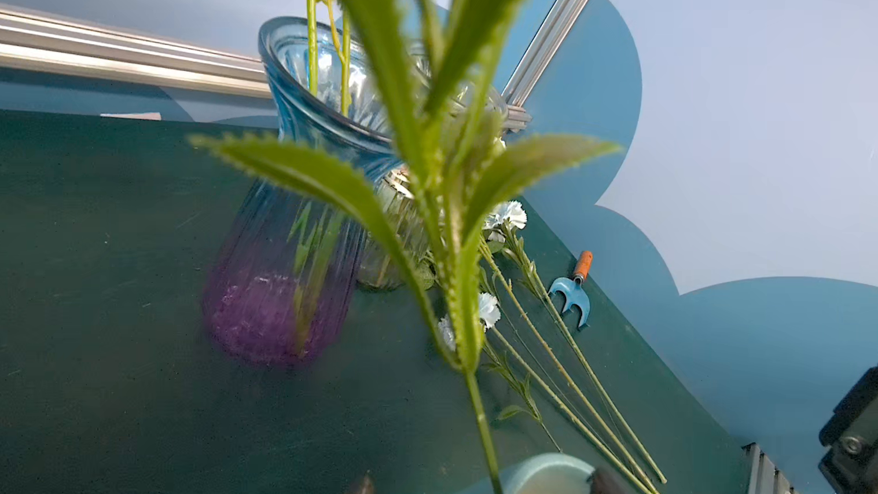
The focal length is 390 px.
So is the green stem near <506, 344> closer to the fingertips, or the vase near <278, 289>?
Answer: It's the vase.
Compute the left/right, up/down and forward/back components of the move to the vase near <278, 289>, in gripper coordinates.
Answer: The gripper should go 134 mm to the left, 48 mm down and 157 mm forward.
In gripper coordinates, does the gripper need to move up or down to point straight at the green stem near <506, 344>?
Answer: You'd move down.
